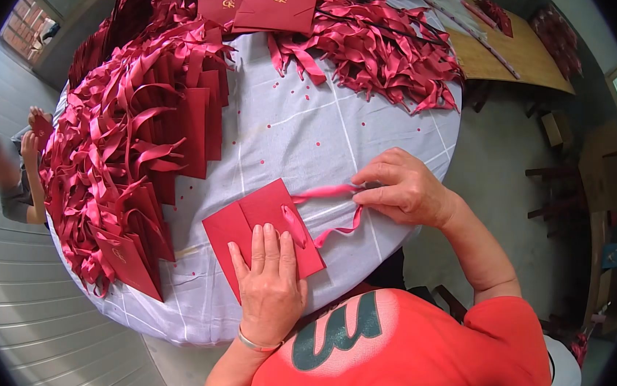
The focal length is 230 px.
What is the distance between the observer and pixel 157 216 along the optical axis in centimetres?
25.7

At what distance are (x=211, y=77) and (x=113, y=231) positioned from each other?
263 millimetres

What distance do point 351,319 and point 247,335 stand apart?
0.128m

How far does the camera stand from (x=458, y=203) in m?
0.248

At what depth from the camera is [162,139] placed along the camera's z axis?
261mm

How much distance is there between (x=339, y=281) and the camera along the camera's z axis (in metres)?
0.287

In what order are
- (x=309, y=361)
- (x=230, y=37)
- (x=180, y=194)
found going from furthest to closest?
(x=230, y=37) > (x=180, y=194) > (x=309, y=361)

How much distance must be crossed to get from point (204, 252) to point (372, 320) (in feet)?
0.811

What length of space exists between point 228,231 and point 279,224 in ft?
0.243

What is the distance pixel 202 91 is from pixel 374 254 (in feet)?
1.080

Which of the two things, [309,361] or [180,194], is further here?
[180,194]

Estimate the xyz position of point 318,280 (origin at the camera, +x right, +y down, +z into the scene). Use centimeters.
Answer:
(1.5, 11.9, 29.2)

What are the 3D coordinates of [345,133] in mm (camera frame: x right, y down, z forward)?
(55, -88, 323)

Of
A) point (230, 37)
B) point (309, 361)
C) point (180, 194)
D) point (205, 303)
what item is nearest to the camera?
point (309, 361)

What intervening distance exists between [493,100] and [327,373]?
1.959 meters

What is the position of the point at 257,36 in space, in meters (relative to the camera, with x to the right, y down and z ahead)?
(-0.103, -0.317, 0.368)

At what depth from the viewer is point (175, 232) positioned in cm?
30.4

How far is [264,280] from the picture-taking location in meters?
0.244

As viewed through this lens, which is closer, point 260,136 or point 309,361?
point 309,361

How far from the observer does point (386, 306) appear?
0.754 ft

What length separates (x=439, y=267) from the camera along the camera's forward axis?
3.526 feet

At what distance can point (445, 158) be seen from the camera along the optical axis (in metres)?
0.312
